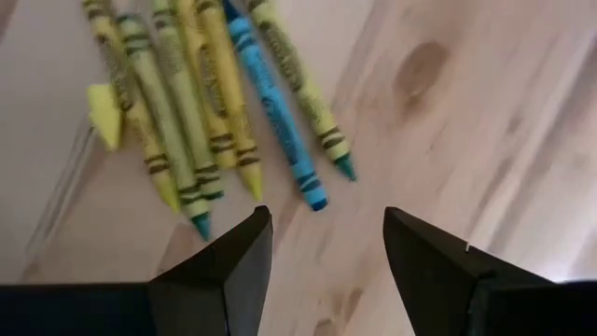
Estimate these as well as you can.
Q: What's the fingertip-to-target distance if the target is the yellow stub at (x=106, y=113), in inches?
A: It measures 3.8 inches.
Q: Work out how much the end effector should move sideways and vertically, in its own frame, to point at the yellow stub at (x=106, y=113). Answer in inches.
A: Aligning the claw with the yellow stub at (x=106, y=113) in the gripper's frame takes 3.4 inches to the left and 1.4 inches up.
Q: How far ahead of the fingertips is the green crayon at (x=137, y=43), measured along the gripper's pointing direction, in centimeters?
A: 2.6 centimeters ahead.
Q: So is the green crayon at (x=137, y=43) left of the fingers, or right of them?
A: Confirmed: left.
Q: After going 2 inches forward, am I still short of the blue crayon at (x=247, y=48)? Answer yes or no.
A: No
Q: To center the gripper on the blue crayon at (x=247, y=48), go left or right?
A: Left for the blue crayon at (x=247, y=48).
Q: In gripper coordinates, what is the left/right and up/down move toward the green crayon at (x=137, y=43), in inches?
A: It's 2.9 inches to the left and 2.4 inches up in the gripper's frame.
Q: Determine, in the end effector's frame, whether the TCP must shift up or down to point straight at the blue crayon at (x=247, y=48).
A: To aim directly at the blue crayon at (x=247, y=48), the end effector must shift, in its own frame, up.
